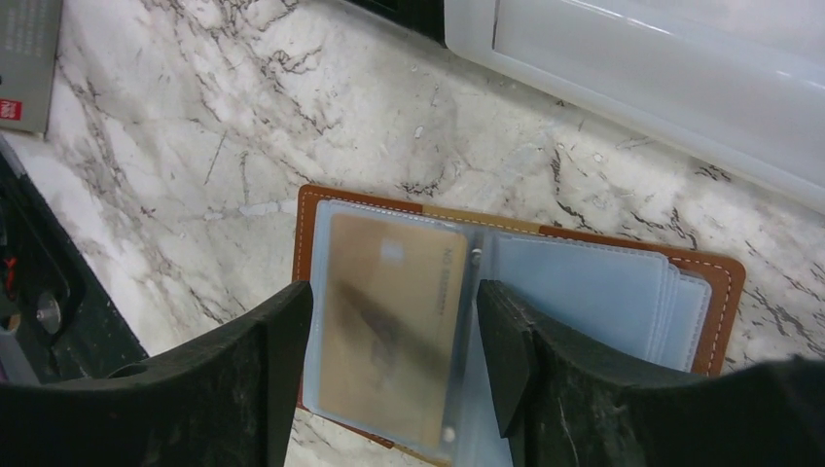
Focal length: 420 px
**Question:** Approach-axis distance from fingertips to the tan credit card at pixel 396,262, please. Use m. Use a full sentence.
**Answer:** Only counting the approach direction, the tan credit card at pixel 396,262 is forward of the fingertip plane by 0.011 metres.

